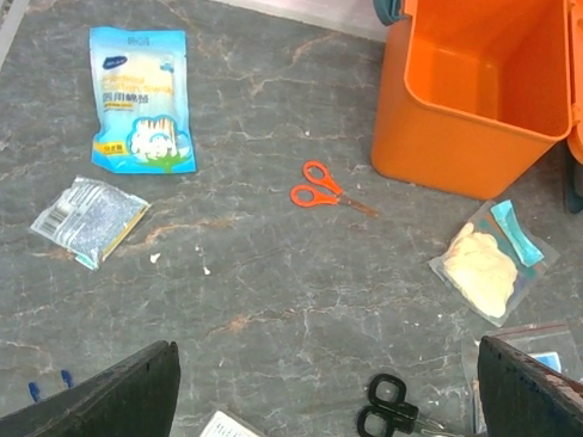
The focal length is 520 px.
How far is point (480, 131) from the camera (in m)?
0.45
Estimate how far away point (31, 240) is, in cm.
44.8
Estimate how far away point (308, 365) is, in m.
0.46
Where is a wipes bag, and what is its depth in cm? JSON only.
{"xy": [136, 57], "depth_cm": 52.2}
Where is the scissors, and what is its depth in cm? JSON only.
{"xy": [326, 196], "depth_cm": 52.1}
